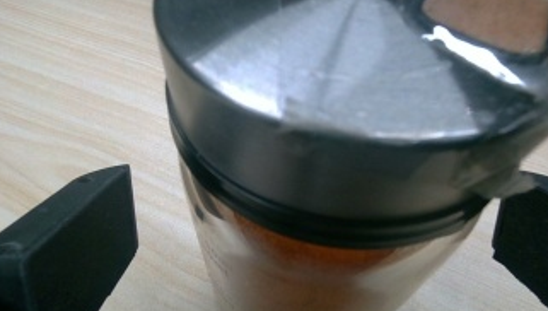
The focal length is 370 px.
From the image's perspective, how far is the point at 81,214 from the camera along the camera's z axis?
0.067 meters

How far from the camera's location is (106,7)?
0.299 meters

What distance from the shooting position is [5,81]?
9.28 inches

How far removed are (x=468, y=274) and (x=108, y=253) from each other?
0.515 feet

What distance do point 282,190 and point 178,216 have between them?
0.139m

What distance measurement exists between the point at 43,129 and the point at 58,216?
0.175m

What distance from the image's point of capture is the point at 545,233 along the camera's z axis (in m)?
0.078

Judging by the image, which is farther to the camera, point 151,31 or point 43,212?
point 151,31

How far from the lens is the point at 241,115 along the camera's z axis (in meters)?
0.045

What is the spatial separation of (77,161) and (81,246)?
147 millimetres

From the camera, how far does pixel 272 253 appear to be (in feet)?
0.215

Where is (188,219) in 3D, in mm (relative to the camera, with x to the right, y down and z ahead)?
(-41, 31, 179)

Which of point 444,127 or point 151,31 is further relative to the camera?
point 151,31

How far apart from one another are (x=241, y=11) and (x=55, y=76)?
0.761 feet

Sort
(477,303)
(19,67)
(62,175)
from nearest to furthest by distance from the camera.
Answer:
(477,303)
(62,175)
(19,67)

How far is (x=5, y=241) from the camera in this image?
2.29 inches

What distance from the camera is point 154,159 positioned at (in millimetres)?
202

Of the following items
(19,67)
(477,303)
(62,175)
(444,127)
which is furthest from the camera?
(19,67)

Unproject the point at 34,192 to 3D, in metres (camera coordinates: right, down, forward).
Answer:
(-0.117, 0.018, 0.183)

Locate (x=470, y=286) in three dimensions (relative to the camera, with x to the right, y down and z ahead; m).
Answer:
(0.088, 0.059, 0.164)

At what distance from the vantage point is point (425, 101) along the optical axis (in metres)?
0.045

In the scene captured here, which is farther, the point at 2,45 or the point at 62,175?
the point at 2,45
